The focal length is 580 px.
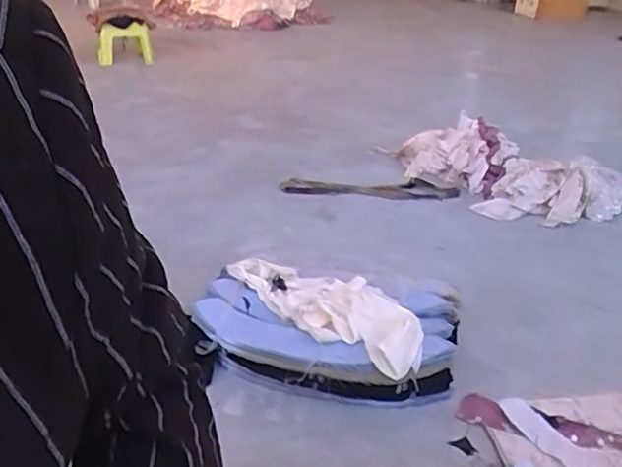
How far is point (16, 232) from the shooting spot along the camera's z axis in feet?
0.571

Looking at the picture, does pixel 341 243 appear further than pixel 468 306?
Yes

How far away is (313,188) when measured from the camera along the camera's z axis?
181.4 centimetres

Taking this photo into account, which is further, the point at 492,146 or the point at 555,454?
the point at 492,146

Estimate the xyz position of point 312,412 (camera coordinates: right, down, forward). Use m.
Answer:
(0.003, 0.313, 1.009)

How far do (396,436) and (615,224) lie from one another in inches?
41.78

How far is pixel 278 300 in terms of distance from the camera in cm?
106.6

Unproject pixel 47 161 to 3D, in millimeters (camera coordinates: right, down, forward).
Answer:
(-84, -23, 183)

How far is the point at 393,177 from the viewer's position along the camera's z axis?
1.995 m

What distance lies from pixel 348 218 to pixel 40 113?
59.79 inches

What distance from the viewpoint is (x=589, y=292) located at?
53.61 inches

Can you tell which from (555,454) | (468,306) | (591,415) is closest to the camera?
(555,454)

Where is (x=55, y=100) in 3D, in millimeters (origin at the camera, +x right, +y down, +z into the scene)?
(-84, -44, 189)

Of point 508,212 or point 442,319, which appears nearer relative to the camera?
point 442,319

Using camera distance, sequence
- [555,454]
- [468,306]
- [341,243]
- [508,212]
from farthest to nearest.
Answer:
[508,212]
[341,243]
[468,306]
[555,454]

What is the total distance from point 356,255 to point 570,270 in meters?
0.543

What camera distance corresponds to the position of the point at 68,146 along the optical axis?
19.0 centimetres

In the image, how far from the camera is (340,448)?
949 millimetres

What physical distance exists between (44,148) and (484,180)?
1.743 meters

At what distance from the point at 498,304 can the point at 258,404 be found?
0.601m

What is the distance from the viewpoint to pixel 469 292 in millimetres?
1319

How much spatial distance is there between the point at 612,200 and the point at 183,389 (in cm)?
168.8

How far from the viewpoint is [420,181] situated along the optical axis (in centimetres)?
187.5
